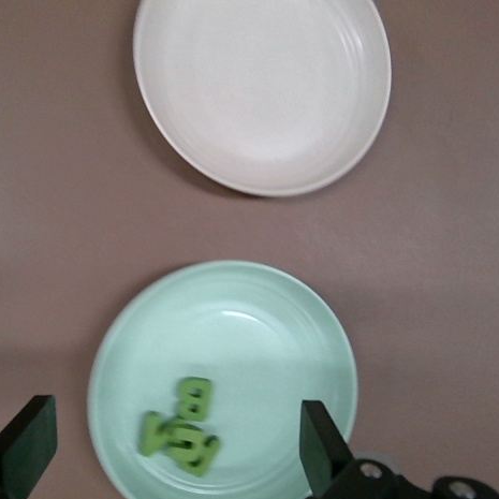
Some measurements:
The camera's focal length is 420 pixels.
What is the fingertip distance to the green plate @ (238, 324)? 15.6 centimeters
